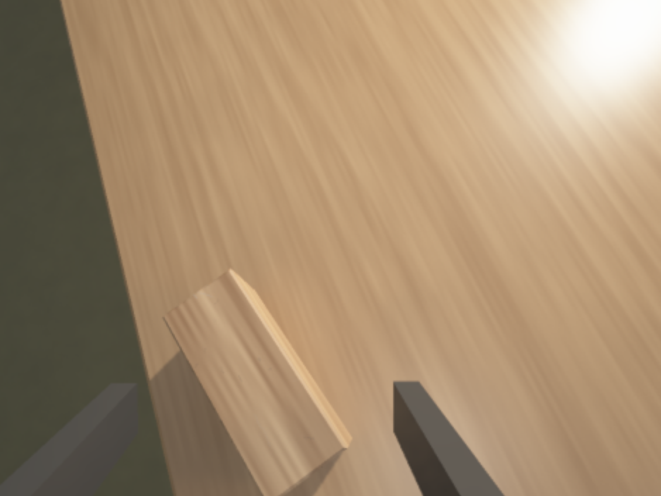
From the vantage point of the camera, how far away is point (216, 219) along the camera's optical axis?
0.208 meters

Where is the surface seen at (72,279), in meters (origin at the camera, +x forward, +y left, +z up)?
(0.948, 0.551, -0.068)

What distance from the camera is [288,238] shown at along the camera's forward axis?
0.664 feet

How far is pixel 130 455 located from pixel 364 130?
0.849 m

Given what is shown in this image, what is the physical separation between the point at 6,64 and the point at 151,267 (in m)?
1.321

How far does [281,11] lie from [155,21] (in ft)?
0.233

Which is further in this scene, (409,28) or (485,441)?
(409,28)

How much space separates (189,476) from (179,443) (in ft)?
0.042

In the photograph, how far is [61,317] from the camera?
3.034 ft

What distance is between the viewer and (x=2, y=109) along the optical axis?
1.103m

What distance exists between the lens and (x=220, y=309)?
0.512 feet

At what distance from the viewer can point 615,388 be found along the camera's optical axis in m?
0.176

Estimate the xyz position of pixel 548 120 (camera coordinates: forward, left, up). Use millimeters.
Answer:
(209, -94, 56)

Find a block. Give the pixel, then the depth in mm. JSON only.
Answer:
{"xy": [257, 385], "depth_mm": 148}

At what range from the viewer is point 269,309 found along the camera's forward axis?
194 millimetres

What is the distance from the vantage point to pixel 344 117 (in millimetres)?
218
